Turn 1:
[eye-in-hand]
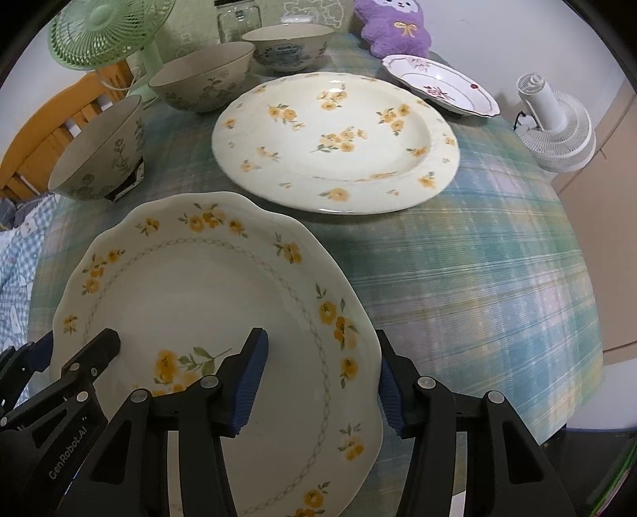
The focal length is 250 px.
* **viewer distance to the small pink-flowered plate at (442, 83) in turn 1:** 26 cm
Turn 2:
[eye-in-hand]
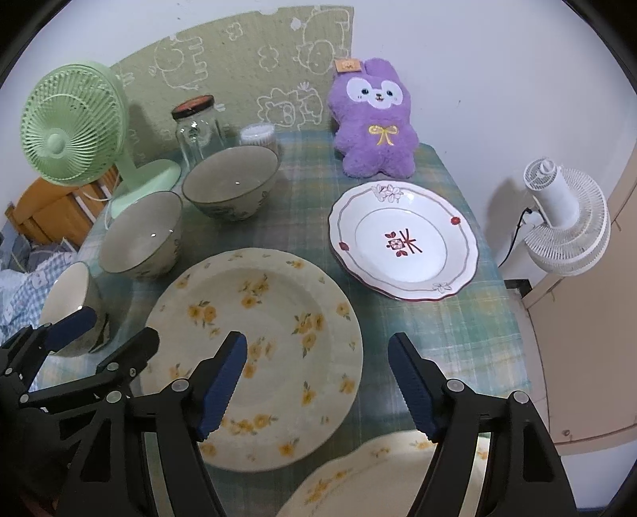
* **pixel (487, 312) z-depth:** 23 cm
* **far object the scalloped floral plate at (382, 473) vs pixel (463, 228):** pixel (463, 228)
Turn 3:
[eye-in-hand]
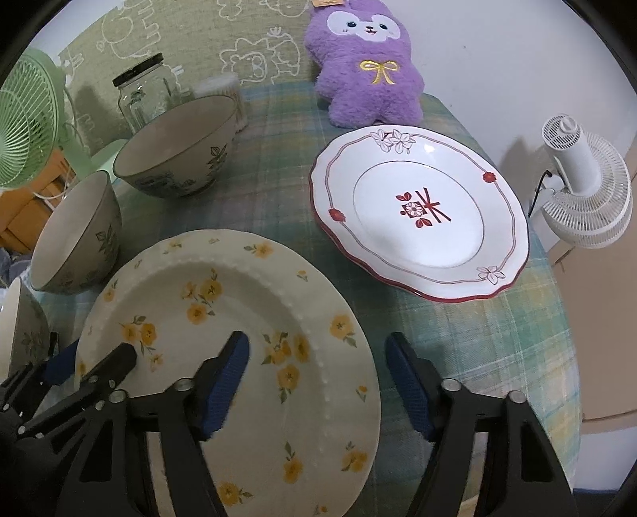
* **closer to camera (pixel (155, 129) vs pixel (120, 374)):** pixel (120, 374)
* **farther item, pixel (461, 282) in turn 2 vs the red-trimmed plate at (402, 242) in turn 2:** the red-trimmed plate at (402, 242) in turn 2
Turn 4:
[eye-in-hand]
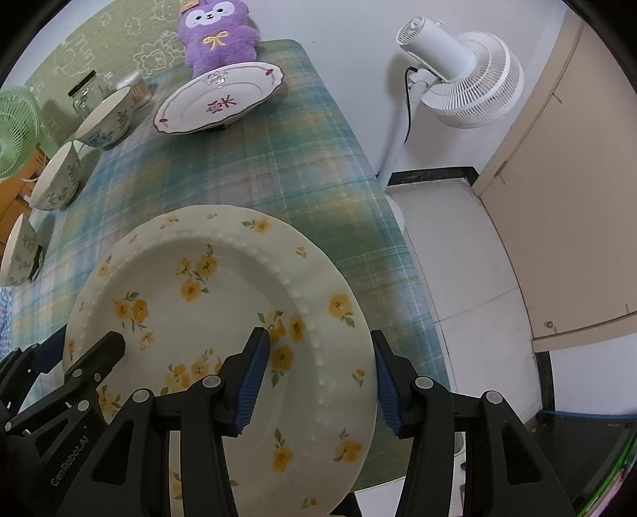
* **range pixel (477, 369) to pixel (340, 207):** 97 cm
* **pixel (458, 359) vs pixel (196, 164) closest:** pixel (196, 164)
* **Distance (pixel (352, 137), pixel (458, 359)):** 91 cm
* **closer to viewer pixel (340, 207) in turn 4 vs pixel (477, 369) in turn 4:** pixel (340, 207) in turn 4
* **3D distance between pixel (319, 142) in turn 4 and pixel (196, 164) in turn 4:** 13 cm
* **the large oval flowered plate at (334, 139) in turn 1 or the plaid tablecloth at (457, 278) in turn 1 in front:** the plaid tablecloth
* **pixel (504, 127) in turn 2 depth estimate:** 36 cm
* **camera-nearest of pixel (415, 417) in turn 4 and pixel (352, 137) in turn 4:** pixel (415, 417) in turn 4
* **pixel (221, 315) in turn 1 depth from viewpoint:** 13 cm
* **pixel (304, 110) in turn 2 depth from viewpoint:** 40 cm
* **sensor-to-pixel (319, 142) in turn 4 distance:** 22 cm
